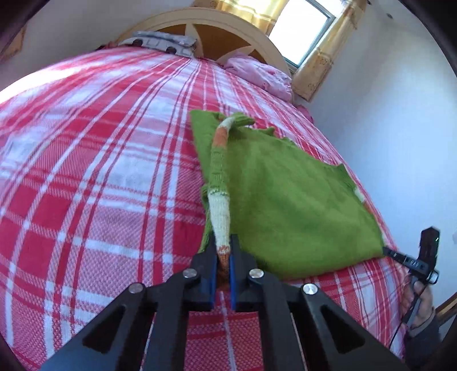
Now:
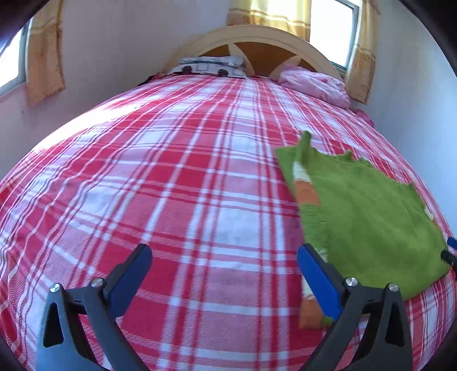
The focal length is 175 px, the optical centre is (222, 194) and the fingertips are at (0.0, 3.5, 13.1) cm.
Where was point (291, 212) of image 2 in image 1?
[190, 166]
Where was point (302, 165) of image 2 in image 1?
[212, 126]
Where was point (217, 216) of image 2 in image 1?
[115, 162]
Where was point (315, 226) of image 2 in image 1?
[211, 175]
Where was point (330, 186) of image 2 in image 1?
[240, 149]
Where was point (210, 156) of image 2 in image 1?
[126, 114]
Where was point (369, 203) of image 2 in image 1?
[284, 170]
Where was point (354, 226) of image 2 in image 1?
[259, 185]
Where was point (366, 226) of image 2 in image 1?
[275, 188]
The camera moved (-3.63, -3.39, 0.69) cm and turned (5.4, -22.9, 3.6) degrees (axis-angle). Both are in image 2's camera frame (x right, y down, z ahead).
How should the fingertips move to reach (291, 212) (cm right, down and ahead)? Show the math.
Same point in image 1: (190, 166)
Lens distortion: too large to triangulate
Depth ~ 18.6 cm
Right of the camera ~ 7.7 cm
Down from the camera ~ 2.0 cm
Offset = (right, down, depth) - fingertips = (7.7, 2.0, 18.6) - (0.0, 3.5, 13.1) = (7.7, -1.5, 5.5) cm
Between the fingers? no
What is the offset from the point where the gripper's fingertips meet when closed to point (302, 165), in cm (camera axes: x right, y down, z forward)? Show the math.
Same point in image 1: (212, 126)
Lens distortion: small
Corrected for the turn = (212, 126) rotated by (-5.4, 22.9, -3.6) degrees = (280, 140)
Shift in y = 140 - 165 = -25 px
Pixels from centre = 140 - 194 = -54 px
Depth = (focal length * move down - pixels from centre * move ahead) / shift = (175 * (-3.39) - (-54) * 0.69) / (-25) = (-593.25 - (-37.26)) / (-25) = -555.99 / (-25) = 22.2 cm
Right of the camera ~ 11.1 cm
Down from the camera ~ -4.1 cm
Offset = (right, down, depth) - fingertips = (11.1, -4.1, 22.2) - (0.0, 3.5, 13.1) = (11.1, -7.6, 9.1) cm
Between the fingers? no
